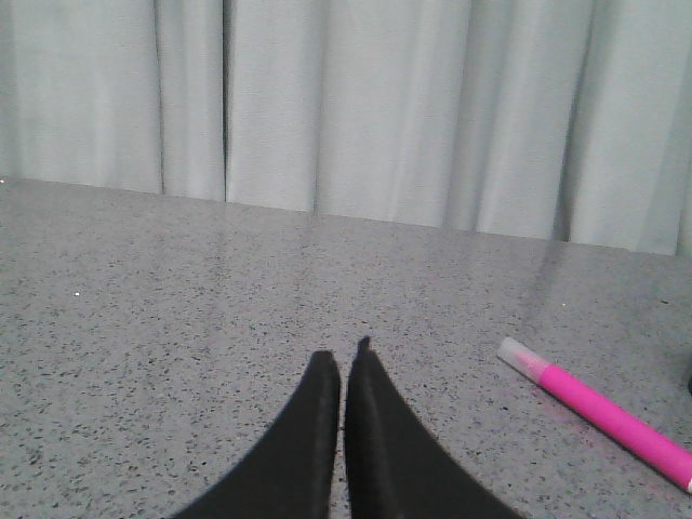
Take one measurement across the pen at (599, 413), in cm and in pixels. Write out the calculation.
Actual size ≈ 1.5 cm
Edges: (592, 423), (609, 400)
Apparent size = √((609 − 592)² + (423 − 400)²) = 29 px
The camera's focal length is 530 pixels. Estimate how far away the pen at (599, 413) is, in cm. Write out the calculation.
Distance = focal length × actual size / apparent size = 530 × 1.5 / 29 = 27.4 cm
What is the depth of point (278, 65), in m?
0.559
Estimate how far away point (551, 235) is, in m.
0.651
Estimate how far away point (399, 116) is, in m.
0.592
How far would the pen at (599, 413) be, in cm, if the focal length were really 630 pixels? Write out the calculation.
Distance = focal length × actual size / apparent size = 630 × 1.5 / 29 = 32.6 cm
